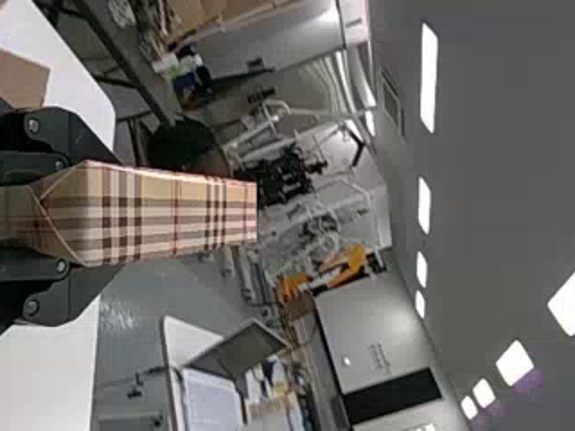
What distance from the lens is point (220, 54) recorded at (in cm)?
493.8

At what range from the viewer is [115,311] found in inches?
83.77

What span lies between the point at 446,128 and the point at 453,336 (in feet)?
15.124

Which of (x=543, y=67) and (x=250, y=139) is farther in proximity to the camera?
(x=250, y=139)

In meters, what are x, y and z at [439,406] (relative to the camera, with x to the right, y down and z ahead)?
(3.472, 4.391, 8.938)

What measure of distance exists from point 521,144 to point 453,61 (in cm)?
104.5

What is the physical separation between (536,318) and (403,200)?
369.8 centimetres

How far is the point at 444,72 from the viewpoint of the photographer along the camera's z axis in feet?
12.005

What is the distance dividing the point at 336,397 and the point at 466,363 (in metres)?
3.765

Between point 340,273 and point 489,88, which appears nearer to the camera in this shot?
point 489,88

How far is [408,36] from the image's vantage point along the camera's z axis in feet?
13.718

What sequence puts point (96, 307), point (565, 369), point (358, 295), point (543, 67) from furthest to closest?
point (358, 295), point (565, 369), point (543, 67), point (96, 307)

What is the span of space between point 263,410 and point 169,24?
1544 millimetres

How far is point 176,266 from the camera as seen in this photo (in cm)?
306.5

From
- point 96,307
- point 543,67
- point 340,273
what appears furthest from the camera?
point 340,273

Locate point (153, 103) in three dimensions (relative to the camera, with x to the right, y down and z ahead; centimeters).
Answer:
(-51.6, -43.3, 149.0)

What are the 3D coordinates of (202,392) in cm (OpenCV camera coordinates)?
(-23.8, 49.3, 108.0)

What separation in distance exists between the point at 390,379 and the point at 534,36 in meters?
8.764

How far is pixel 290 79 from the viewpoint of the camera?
15.843 feet

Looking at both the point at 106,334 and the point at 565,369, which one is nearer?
the point at 106,334

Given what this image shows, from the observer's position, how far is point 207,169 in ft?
7.671

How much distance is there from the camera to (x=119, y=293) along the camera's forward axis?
86.96 inches

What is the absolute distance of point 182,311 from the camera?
113.85 inches
